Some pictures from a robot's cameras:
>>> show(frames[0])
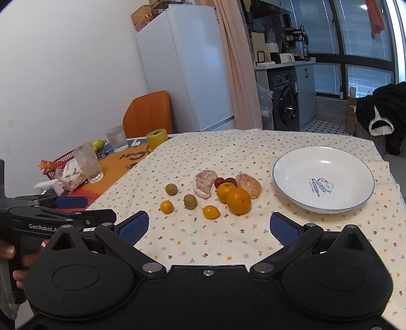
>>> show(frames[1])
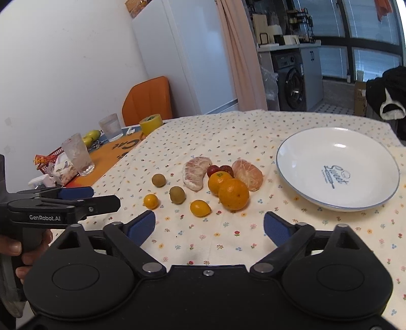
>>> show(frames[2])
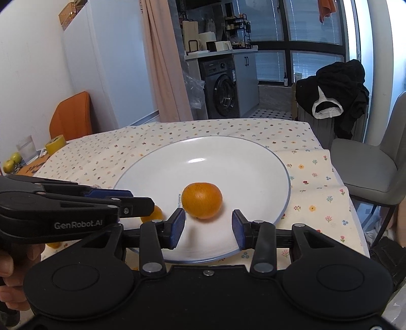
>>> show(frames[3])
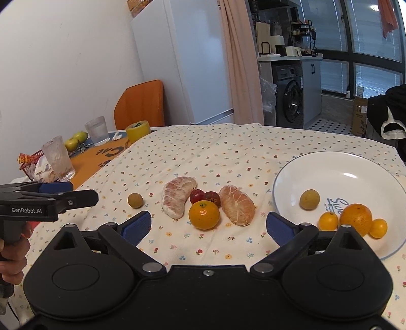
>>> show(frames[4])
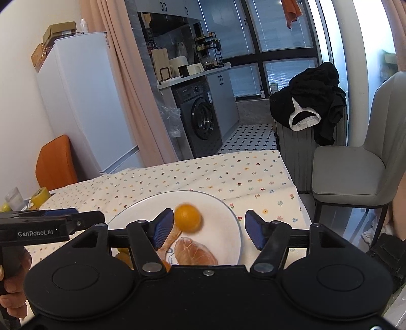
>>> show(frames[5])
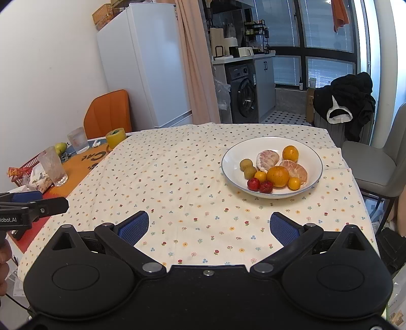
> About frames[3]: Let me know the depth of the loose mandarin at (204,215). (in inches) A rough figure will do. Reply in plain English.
From where the picture was taken, the loose mandarin at (204,215) is about 9 inches away.
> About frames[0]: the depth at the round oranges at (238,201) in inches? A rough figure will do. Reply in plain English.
By my estimate, the round oranges at (238,201) are 12 inches from the camera.
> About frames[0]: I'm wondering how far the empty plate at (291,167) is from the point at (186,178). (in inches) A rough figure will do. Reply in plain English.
The real-world distance between the point at (186,178) and the empty plate at (291,167) is approximately 10 inches.
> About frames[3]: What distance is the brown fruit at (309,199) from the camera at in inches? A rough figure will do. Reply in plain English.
The z-distance from the camera to the brown fruit at (309,199) is 8 inches.
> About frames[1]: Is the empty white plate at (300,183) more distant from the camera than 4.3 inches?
Yes.
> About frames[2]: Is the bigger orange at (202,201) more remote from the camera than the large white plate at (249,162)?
No.
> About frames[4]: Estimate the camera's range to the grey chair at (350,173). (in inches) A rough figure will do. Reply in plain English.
The grey chair at (350,173) sits 26 inches from the camera.
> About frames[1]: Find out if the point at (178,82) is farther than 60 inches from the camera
No.
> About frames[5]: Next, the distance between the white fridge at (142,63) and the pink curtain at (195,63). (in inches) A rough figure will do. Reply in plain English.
A straight line from the white fridge at (142,63) to the pink curtain at (195,63) would be 16 inches long.
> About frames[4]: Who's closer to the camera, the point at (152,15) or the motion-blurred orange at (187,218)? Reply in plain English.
When the point at (152,15) and the motion-blurred orange at (187,218) are compared by distance to the camera, the closer is the motion-blurred orange at (187,218).
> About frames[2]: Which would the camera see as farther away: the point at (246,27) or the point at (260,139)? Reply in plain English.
Looking at the point at (246,27) and the point at (260,139), the one further back is the point at (246,27).
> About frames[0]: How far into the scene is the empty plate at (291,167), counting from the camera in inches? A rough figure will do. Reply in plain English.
The camera is separated from the empty plate at (291,167) by 15 inches.
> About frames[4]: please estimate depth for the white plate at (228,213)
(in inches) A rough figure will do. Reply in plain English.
The white plate at (228,213) has a depth from the camera of 9 inches.
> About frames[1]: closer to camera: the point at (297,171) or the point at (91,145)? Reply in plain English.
Depth-wise, of the point at (297,171) and the point at (91,145), the nearer is the point at (297,171).
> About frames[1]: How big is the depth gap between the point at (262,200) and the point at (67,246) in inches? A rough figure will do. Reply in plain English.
From the viewpoint, the point at (262,200) is farther than the point at (67,246) by approximately 8 inches.
